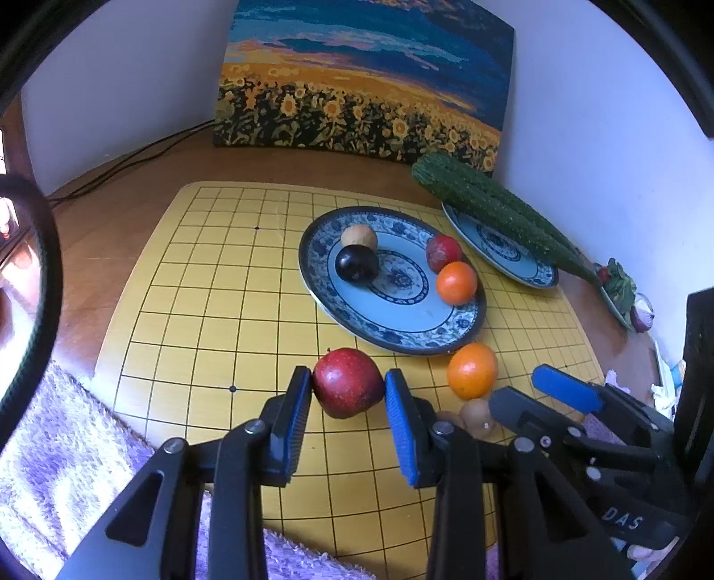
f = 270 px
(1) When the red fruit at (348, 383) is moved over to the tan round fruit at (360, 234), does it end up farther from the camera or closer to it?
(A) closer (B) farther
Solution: (B)
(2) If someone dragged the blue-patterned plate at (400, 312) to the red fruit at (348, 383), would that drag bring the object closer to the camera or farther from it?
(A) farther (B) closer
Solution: (B)
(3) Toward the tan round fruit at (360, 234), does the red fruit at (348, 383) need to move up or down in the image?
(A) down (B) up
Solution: (B)
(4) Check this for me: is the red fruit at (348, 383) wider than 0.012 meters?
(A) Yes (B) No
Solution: (A)
